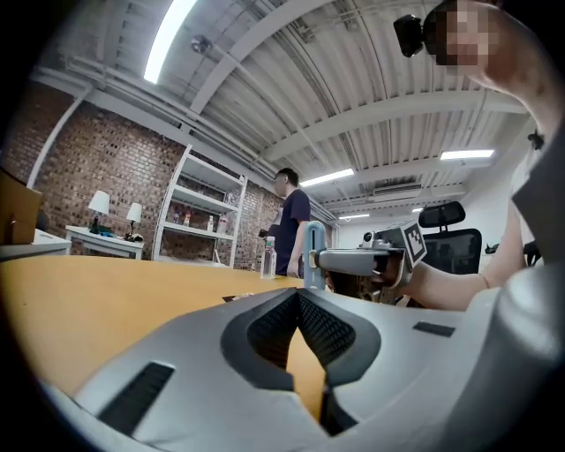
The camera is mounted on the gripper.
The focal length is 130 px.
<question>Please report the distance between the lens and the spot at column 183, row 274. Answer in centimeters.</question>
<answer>40.1</answer>
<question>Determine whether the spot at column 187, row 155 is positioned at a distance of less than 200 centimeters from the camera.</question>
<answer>yes</answer>
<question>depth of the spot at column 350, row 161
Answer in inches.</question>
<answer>107.4</answer>
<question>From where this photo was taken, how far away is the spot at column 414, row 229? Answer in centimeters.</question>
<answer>16.6</answer>
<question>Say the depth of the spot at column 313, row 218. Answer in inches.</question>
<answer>189.1</answer>
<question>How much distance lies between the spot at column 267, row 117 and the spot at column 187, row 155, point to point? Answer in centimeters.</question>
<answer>138.0</answer>
